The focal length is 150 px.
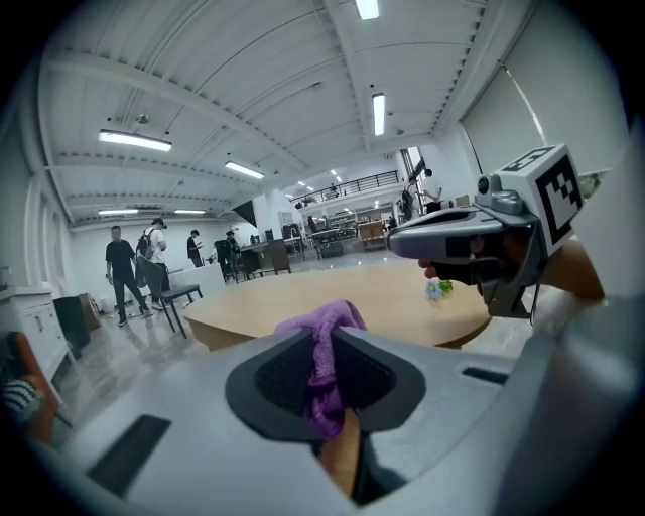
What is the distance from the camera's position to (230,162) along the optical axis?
2618mm

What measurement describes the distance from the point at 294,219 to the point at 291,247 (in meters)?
0.991

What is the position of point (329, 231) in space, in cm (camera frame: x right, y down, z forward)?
(22.8, -66.4, 418.4)

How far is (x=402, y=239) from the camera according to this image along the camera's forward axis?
136 mm

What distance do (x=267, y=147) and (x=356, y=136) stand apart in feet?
6.784

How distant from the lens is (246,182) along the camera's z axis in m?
4.351

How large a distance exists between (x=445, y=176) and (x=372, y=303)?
4.936m

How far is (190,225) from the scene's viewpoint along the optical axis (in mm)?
4103

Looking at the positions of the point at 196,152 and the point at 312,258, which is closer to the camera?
the point at 196,152

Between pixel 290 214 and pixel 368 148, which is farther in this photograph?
pixel 290 214

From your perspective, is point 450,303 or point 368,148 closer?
point 450,303

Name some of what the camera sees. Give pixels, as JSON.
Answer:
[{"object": "cloth", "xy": [320, 347]}]

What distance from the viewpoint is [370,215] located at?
496.7cm

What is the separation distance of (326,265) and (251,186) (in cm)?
363.3

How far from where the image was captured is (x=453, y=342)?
0.138 meters

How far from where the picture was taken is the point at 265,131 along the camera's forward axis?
7.812ft

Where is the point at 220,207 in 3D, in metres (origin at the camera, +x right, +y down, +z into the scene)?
(-3.550, -1.699, 4.679)

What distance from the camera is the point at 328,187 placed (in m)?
4.854
